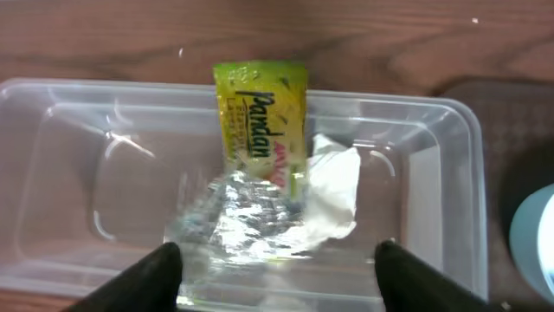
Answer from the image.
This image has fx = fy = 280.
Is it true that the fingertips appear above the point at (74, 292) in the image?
Yes.
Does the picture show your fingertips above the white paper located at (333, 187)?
No.
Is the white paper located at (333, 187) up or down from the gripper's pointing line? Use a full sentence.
For pointing at the white paper located at (333, 187), the required vertical shift in the end effector's frame is down.
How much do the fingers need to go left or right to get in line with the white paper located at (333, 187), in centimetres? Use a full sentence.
The side offset from the fingertips to the white paper located at (333, 187) works out to 4.7 centimetres to the right.
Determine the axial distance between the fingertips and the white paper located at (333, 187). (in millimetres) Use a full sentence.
The fingertips would come level with the white paper located at (333, 187) after a forward move of 135 millimetres.
